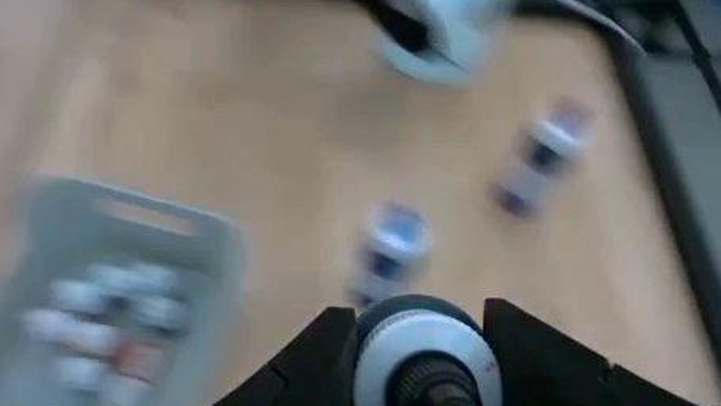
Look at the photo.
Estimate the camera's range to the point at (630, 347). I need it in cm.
Depth: 36.4 centimeters.

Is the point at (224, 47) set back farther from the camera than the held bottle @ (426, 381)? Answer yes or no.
Yes.

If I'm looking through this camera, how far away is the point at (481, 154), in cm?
It's roughly 44.5 centimeters from the lens.

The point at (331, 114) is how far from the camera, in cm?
45.2 centimeters or so.

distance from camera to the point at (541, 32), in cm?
53.9 centimeters.

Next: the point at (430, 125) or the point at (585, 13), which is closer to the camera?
The point at (430, 125), by the look of it.

